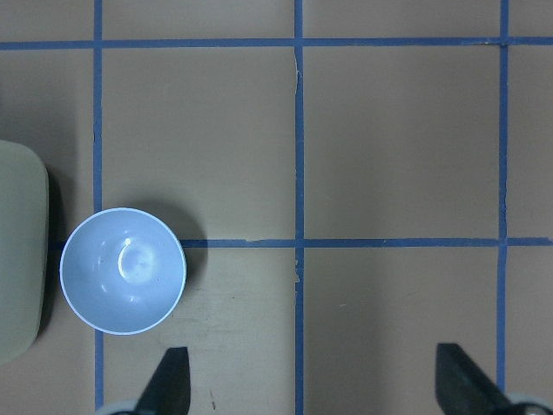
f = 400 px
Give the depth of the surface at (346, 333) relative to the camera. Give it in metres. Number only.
0.481

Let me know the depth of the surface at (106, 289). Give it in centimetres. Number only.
47.2

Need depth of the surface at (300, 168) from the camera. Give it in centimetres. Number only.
48.1

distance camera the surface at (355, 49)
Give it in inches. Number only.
18.9

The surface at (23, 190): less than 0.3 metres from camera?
No.

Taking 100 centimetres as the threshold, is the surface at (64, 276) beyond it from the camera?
No.

